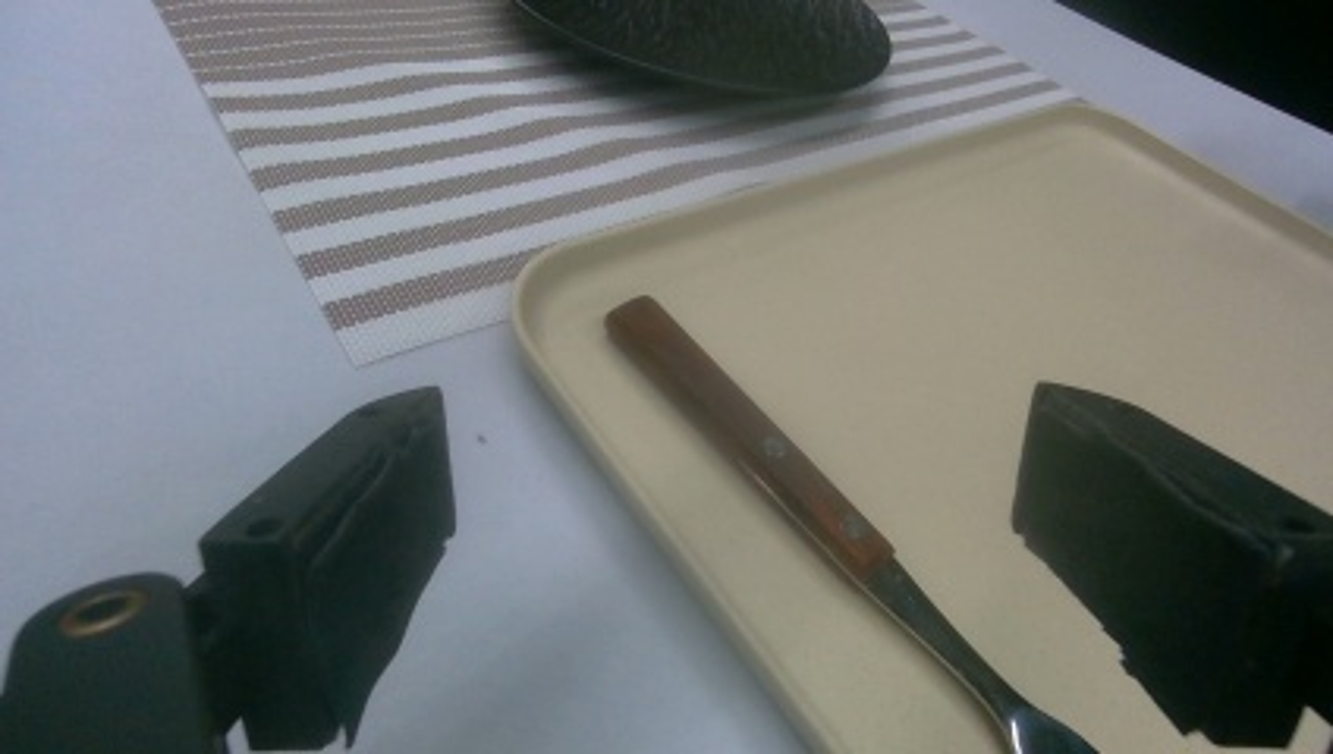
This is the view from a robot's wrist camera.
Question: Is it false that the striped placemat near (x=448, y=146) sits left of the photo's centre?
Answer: No

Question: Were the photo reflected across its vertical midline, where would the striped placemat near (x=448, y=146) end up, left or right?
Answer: Right

